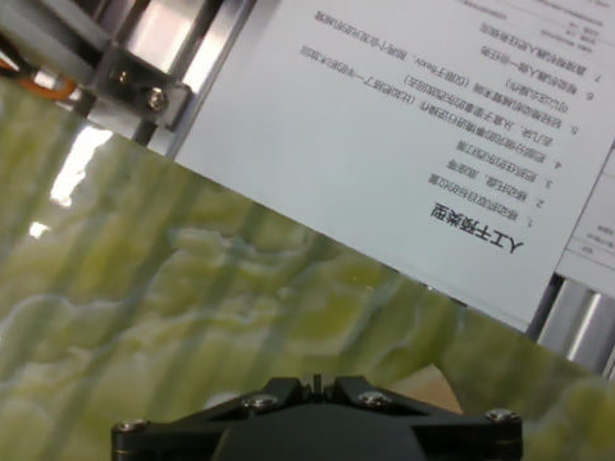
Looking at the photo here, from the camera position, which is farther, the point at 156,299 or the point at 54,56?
the point at 156,299

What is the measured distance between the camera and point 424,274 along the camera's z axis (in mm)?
307

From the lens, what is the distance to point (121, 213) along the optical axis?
1.078 ft

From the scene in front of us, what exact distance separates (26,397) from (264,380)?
0.13 metres

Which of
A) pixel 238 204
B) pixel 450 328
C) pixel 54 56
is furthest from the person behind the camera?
pixel 238 204

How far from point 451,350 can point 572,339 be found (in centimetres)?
6.2

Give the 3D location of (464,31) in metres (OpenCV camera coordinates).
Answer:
(0.088, -0.112, 0.321)

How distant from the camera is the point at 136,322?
32.0 cm

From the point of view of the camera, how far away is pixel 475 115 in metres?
0.32

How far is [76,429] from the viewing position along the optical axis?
0.32 metres

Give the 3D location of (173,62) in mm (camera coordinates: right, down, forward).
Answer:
(-77, -97, 337)

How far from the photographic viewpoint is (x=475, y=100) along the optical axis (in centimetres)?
31.6

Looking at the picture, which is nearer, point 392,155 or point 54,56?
point 54,56

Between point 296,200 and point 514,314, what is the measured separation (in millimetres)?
131

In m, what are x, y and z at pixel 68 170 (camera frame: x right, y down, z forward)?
(-0.135, -0.034, 0.335)

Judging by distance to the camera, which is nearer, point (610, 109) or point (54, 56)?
point (54, 56)

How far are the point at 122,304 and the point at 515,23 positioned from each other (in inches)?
10.52

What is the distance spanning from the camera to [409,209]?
31.2cm

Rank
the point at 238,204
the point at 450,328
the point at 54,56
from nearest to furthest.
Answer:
the point at 54,56 < the point at 450,328 < the point at 238,204

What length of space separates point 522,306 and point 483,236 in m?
0.04

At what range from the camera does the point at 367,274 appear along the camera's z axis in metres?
0.31

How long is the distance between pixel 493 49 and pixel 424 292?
14.1cm

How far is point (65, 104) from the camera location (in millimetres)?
340
